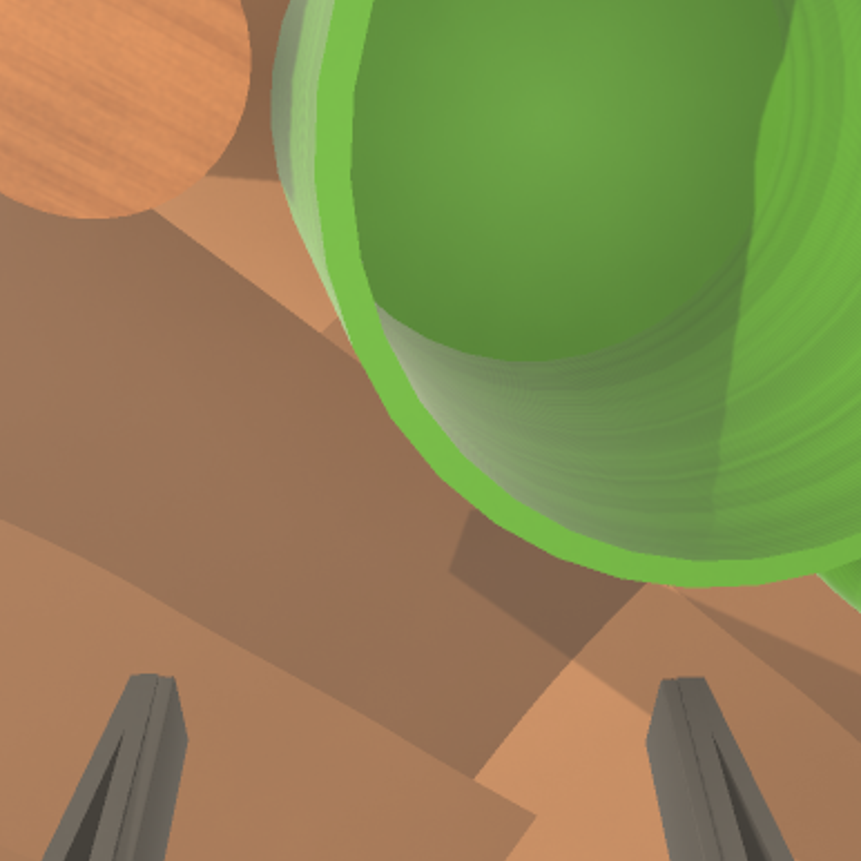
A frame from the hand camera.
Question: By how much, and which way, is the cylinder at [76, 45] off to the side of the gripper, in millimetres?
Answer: Something like 34 millimetres to the left.

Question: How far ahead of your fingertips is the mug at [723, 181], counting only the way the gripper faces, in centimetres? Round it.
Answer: That'd be 8 centimetres.

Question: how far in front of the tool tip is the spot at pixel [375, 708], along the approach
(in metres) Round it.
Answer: Around 0.04 metres to go.

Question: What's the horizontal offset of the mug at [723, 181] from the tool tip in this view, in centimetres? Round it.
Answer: For the mug at [723, 181]: 5 centimetres to the right.

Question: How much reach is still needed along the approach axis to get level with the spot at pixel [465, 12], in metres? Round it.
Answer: Approximately 0.08 metres.

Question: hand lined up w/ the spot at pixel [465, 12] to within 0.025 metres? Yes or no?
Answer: No.

